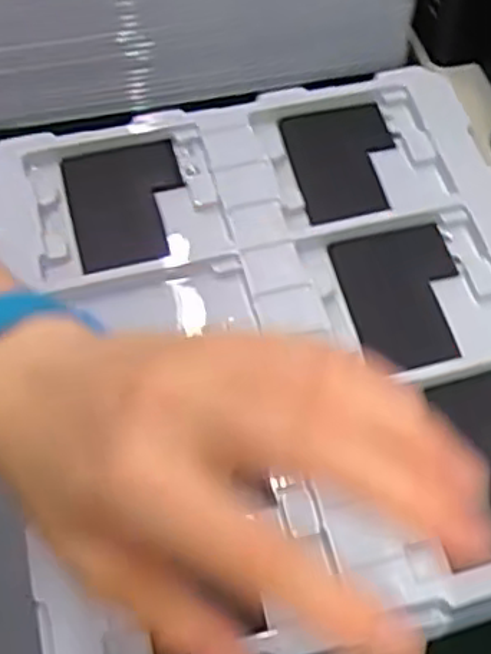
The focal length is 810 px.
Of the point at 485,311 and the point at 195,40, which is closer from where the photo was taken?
the point at 485,311

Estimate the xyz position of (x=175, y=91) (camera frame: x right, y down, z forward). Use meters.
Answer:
(-0.044, -0.155, 0.552)

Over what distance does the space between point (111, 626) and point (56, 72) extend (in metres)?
0.341

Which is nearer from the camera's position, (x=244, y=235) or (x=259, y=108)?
(x=244, y=235)

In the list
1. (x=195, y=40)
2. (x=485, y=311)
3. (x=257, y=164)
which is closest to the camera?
(x=485, y=311)

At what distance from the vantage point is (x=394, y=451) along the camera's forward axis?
0.191 metres

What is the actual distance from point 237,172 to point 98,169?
89 millimetres

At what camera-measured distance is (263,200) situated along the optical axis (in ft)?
1.496

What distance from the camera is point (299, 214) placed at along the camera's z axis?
1.482 ft

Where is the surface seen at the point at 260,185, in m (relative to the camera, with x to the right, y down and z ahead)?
(0.010, -0.079, 0.461)

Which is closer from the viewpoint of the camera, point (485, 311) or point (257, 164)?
point (485, 311)

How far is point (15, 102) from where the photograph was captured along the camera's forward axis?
53.6 centimetres

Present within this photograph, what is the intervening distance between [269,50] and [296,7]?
34 millimetres

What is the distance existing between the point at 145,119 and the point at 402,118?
15.6 centimetres

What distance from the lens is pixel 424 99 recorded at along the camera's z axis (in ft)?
1.652

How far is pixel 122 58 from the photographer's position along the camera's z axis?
0.522 m

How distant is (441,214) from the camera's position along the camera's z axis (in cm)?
44.4

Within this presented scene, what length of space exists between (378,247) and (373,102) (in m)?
0.108

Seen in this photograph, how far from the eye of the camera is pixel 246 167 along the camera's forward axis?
46.9cm

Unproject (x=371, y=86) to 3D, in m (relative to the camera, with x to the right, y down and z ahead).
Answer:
(0.079, -0.148, 0.501)

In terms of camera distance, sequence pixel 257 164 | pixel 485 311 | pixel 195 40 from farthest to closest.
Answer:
1. pixel 195 40
2. pixel 257 164
3. pixel 485 311

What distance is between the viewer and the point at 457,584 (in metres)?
0.329

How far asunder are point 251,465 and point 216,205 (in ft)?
0.939
